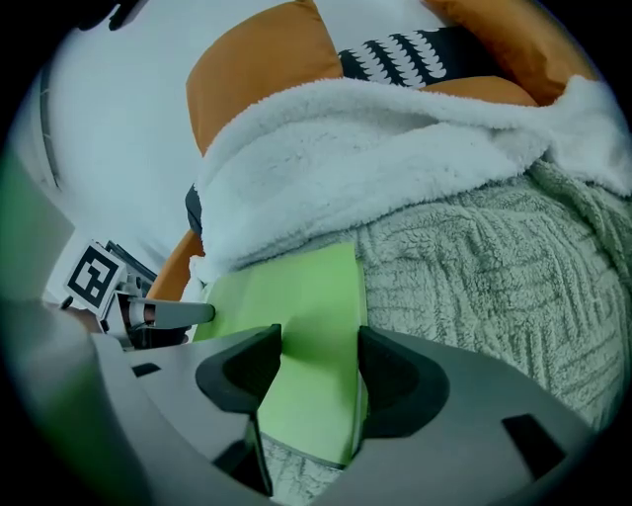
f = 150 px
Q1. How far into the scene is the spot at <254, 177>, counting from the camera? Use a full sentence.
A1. From the viewpoint of this photo, the spot at <254, 177> is 16.4cm away.

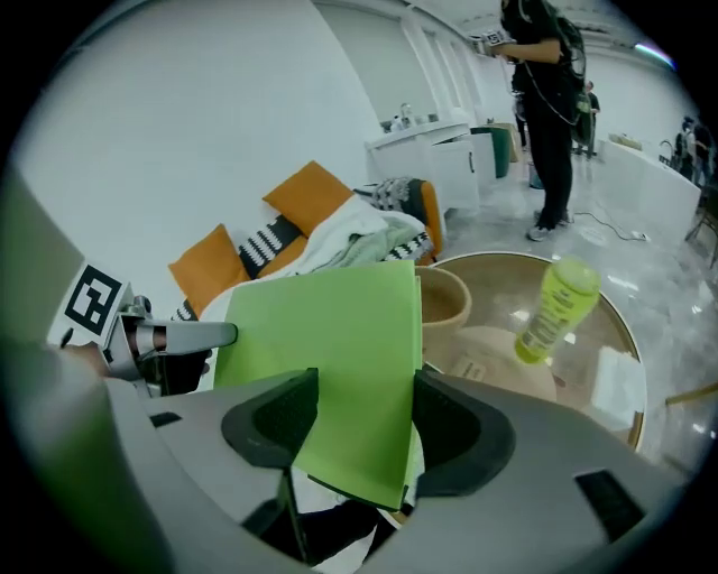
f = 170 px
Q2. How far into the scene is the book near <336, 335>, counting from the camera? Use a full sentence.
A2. From the viewpoint of this photo, the book near <336, 335> is 10.5cm away.

